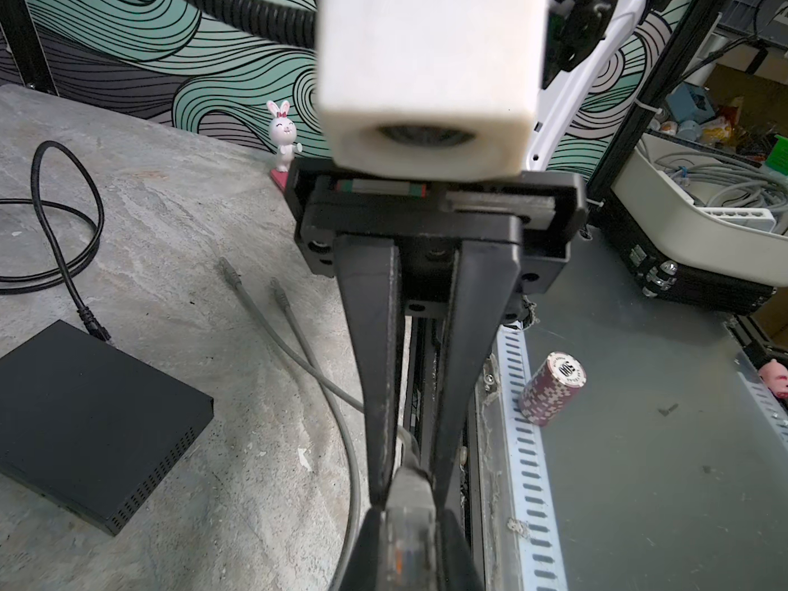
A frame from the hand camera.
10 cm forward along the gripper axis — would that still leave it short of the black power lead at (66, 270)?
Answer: yes
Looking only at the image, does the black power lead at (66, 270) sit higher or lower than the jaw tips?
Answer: The black power lead at (66, 270) is higher in the image.
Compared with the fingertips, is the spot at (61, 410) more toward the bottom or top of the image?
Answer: The spot at (61, 410) is nearer the top of the image than the fingertips.
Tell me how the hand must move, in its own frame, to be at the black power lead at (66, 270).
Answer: It's 324 mm left, 45 mm down and 287 mm forward.
